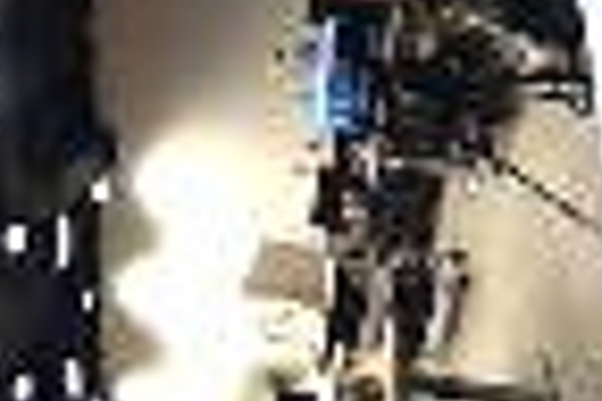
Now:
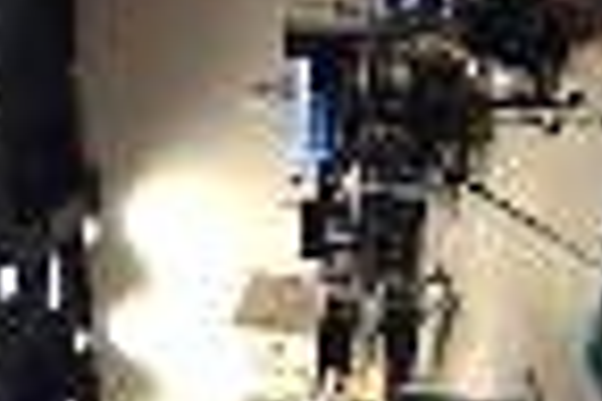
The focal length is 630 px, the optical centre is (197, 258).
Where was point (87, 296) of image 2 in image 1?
[95, 256]
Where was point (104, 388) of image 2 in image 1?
[108, 350]
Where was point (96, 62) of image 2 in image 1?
[113, 17]
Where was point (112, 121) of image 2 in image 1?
[128, 77]
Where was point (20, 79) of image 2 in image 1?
[35, 31]
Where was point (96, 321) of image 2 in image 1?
[103, 281]
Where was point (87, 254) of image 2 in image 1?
[96, 213]
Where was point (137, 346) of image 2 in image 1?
[145, 309]
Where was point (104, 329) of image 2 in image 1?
[112, 290]
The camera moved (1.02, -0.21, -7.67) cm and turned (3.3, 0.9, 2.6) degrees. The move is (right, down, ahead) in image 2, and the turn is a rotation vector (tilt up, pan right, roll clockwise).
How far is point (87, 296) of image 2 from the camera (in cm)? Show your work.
Match in image 1: (95, 256)
Lens distortion: small
With the camera's turn undone = (95, 256) rotated by (-3.3, -0.9, -2.6) degrees = (85, 297)
Parallax in x = 85 - 87 = -2 px, too small to triangulate
Depth ≈ 615.1 cm
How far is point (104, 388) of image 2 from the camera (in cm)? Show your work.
Match in image 1: (108, 350)
Lens distortion: small
With the camera's turn undone = (108, 350) rotated by (-3.3, -0.9, -2.6) degrees = (102, 392)
Parallax in y = 392 - 388 = 4 px, too small to triangulate
Depth ≈ 638.5 cm
